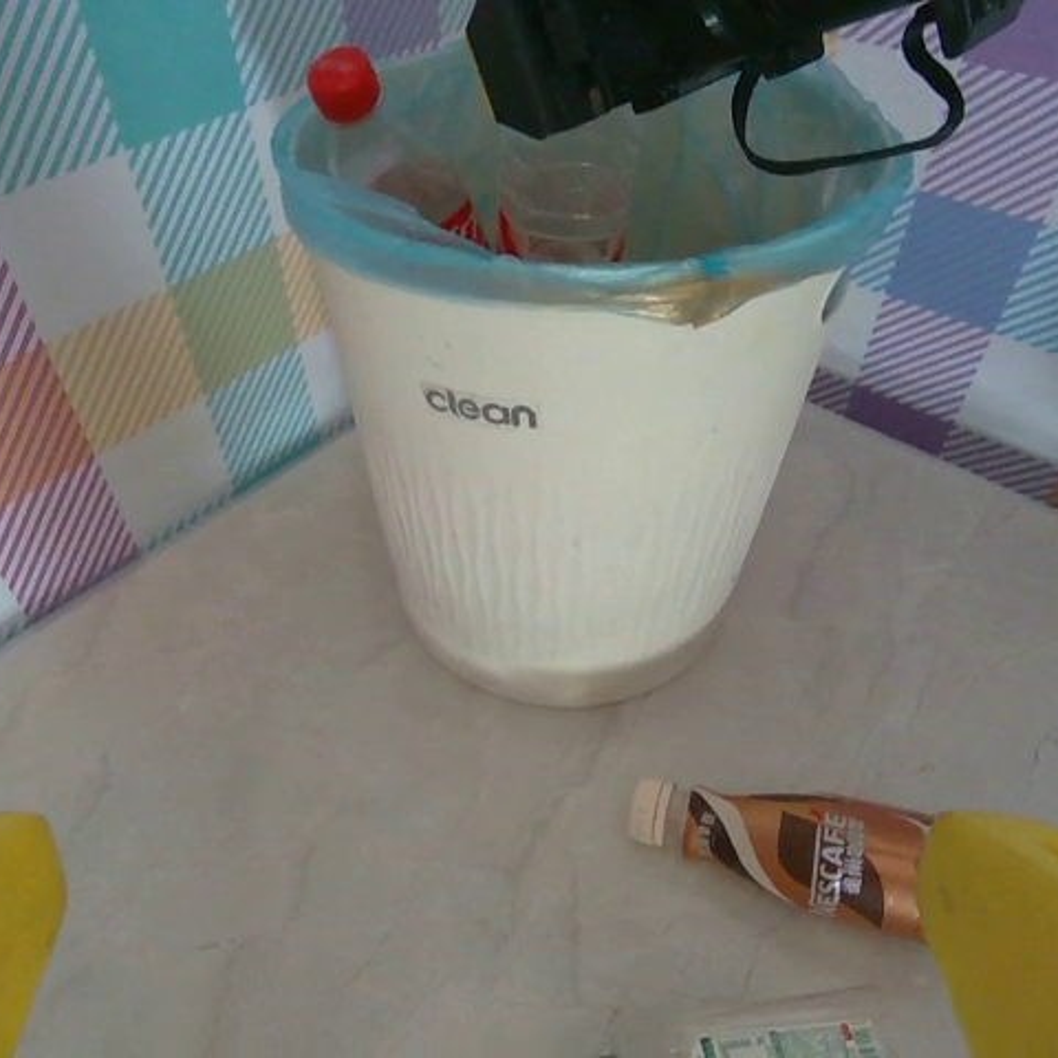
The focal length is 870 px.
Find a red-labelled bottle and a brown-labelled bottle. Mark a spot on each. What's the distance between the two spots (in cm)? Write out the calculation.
Red-labelled bottle: pixel (378, 155), depth ≈ 40.3 cm
Brown-labelled bottle: pixel (838, 858), depth ≈ 39.4 cm
Offset across the image ≈ 38.9 cm
Depth offset = 40.3 - 39.4 = 0.9 cm
Distance = √(offset across the image² + depth offset²) = √(38.9² + 0.9²) = 38.9 cm
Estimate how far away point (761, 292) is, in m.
0.310
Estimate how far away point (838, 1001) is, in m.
0.361
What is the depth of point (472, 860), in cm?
45.4
